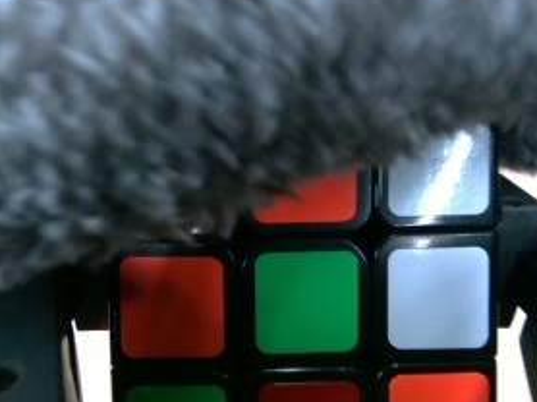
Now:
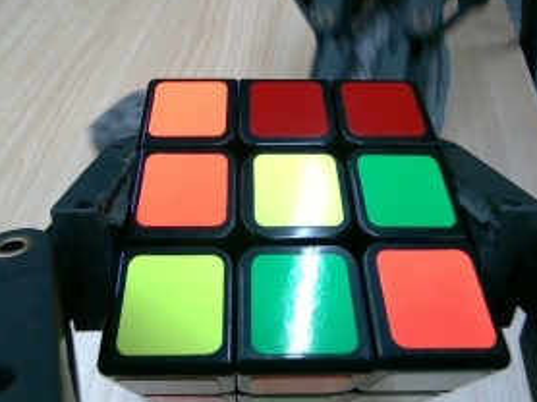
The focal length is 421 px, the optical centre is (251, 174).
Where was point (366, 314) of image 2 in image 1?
moved
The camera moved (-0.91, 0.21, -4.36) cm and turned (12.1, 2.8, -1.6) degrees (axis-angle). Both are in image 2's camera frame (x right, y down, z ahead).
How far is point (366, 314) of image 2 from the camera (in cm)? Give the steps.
Match in image 1: it moved, so can't triangulate
Depth ≈ 6.4 cm
